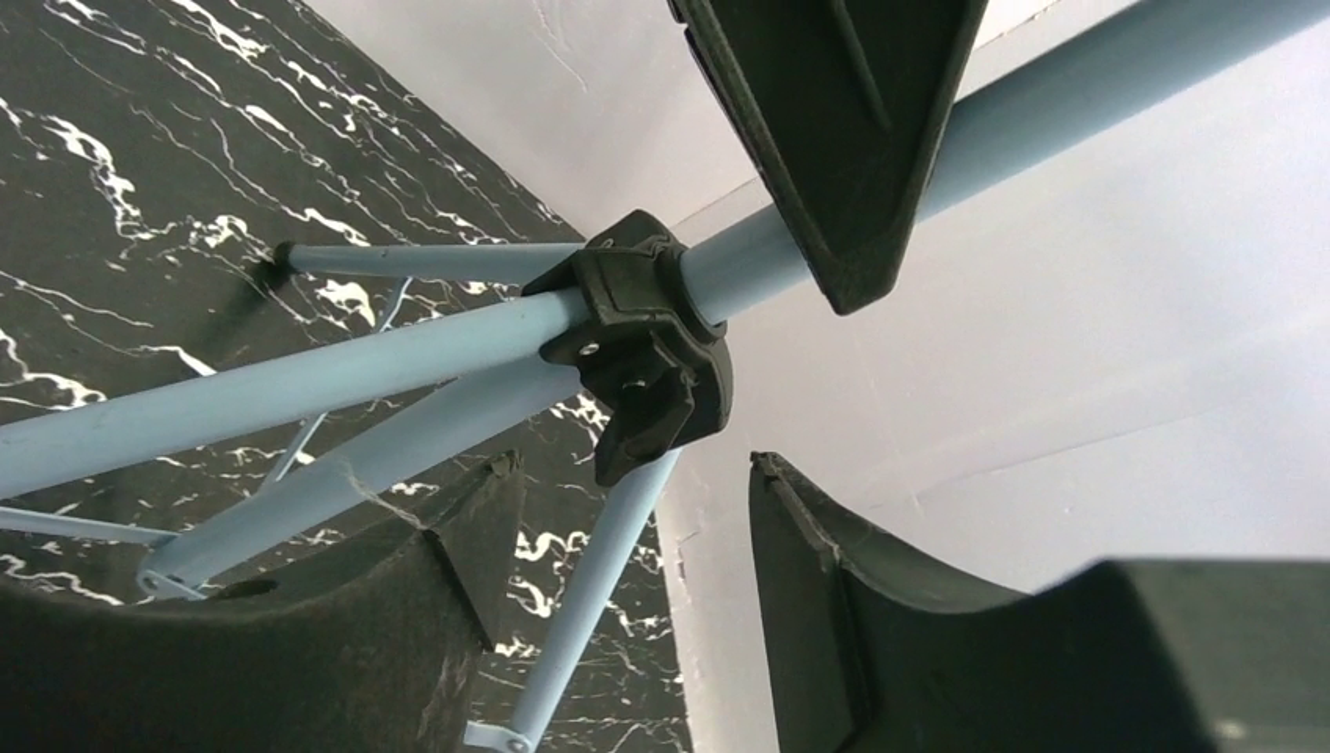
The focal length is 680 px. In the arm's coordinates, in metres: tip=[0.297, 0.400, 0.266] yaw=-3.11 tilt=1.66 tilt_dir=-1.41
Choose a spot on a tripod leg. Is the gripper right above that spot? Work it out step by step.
Tripod leg: pixel (491, 399)
Where the gripper would land: (630, 463)
Error right in the image ≈ -0.011 m
Error up in the image ≈ 0.033 m
Image right, in the arm's axes = (cos(yaw), sin(yaw)) = (cos(-3.11), sin(-3.11)) = (-1.000, -0.032)
Image up, in the arm's axes = (-sin(yaw), cos(yaw)) = (0.032, -1.000)
Move = error right · image right + error up · image up = -0.011 · (-1.000, -0.032) + 0.033 · (0.032, -1.000) = (0.012, -0.033) m
Target = tip + move = (0.297, 0.400) + (0.012, -0.033) = (0.309, 0.367) m
Distance to move = √(0.012² + (-0.033)²) = 0.035 m
Lined up (within 0.02 m)? 0.035 ≥ 0.02, so no
